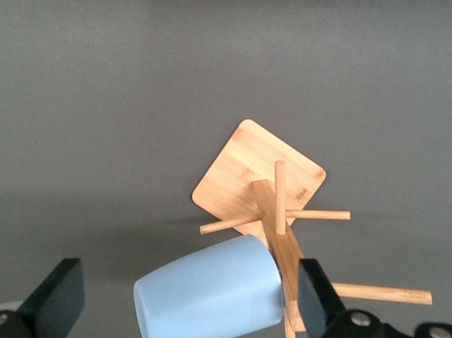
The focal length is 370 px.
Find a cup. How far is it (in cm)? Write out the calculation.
Location: (218, 293)
Opposite edges: (137, 318), (279, 273)
Size in pixels = √((279 - 137)² + (318 - 273)²) = 149 px
Physical size ≈ 11.5 cm
Depth = focal length · physical size / size in pixels = 370 · 11.5 / 149 = 28.6 cm
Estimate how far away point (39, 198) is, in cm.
60.9
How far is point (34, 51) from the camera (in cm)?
57.9
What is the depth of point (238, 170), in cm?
58.8
